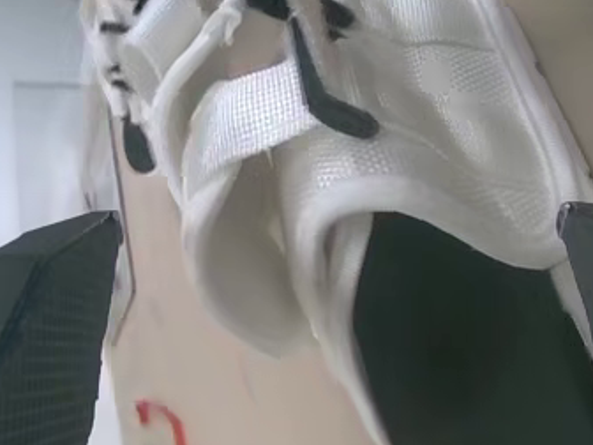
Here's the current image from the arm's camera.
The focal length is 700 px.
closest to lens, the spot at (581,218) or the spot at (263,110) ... The spot at (581,218)
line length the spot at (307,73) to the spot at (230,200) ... 3.8 cm
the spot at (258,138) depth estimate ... 14.4 cm
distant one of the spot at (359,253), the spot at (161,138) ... The spot at (161,138)
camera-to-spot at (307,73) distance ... 14.0 cm
